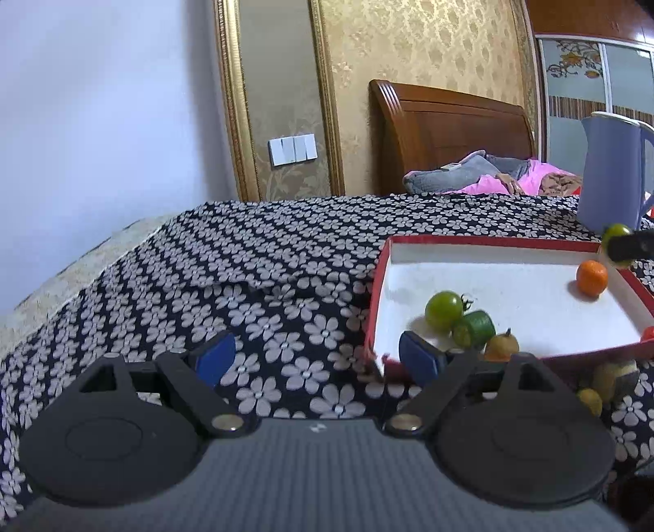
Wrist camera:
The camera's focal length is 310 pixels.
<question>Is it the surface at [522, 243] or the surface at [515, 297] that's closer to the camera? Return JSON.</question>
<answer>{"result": "surface at [515, 297]"}</answer>
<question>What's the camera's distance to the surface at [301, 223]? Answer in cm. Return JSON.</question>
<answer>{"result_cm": 54.0}</answer>
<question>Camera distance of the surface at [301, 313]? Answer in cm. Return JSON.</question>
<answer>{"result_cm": 29.0}</answer>
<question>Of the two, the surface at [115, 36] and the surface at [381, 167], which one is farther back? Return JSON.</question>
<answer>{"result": "surface at [381, 167]"}</answer>
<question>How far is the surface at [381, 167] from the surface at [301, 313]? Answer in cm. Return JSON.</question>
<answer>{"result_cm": 109.1}</answer>
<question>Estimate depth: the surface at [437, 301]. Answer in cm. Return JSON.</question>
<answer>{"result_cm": 24.1}</answer>
